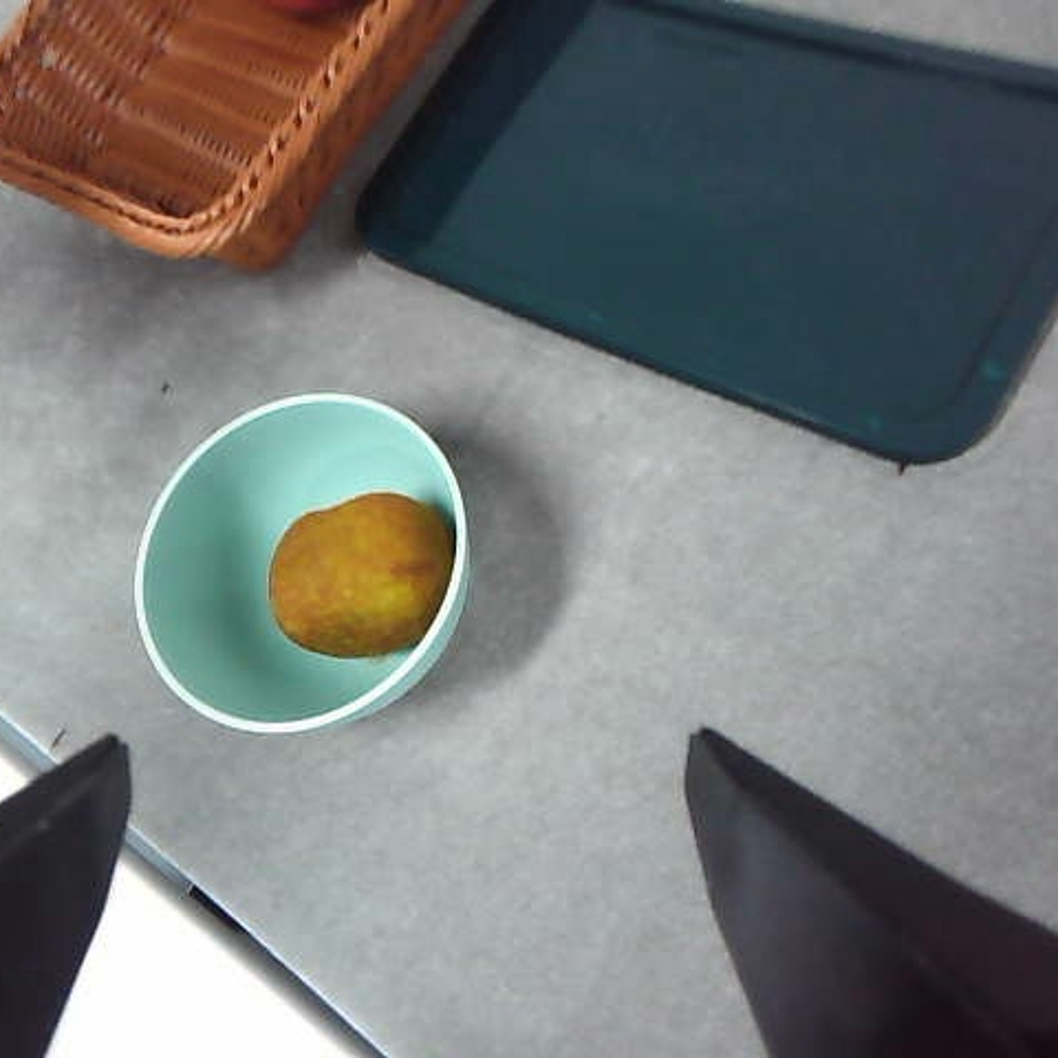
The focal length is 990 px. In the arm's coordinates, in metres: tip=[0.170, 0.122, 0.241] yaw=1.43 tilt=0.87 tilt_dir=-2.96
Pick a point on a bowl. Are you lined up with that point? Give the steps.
Bowl: at (208, 598)
Where the gripper would land if lowered straight down: (650, 909)
Error right in the image: about -0.148 m
Error up in the image: about 0.109 m
Image right, in the arm's axes = (cos(yaw), sin(yaw)) = (cos(1.43), sin(1.43)) = (0.140, 0.990)
Image up, in the arm's axes = (-sin(yaw), cos(yaw)) = (-0.990, 0.140)
Move = error right * image right + error up * image up = -0.148 * (0.140, 0.990) + 0.109 * (-0.990, 0.140) = (-0.129, -0.131) m
Target = tip + move = (0.170, 0.122) + (-0.129, -0.131) = (0.041, -0.009) m
Length of the move = sqrt((-0.129)^2 + (-0.131)^2) = 0.184 m
Lined up (within 0.02 m)? 0.184 >= 0.02, so no
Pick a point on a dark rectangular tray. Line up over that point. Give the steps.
Dark rectangular tray: at (746, 199)
Where the gripper would land if lowered straight down: (650, 909)
Error right in the image: about 0.063 m
Error up in the image: about 0.253 m
Image right, in the arm's axes = (cos(yaw), sin(yaw)) = (cos(1.43), sin(1.43)) = (0.140, 0.990)
Image up, in the arm's axes = (-sin(yaw), cos(yaw)) = (-0.990, 0.140)
Move = error right * image right + error up * image up = 0.063 * (0.140, 0.990) + 0.253 * (-0.990, 0.140) = (-0.242, 0.098) m
Target = tip + move = (0.170, 0.122) + (-0.242, 0.098) = (-0.072, 0.220) m
Length of the move = sqrt((-0.242)^2 + 0.098^2) = 0.261 m
Lined up before moving (within 0.02 m)? 0.261 >= 0.02, so no
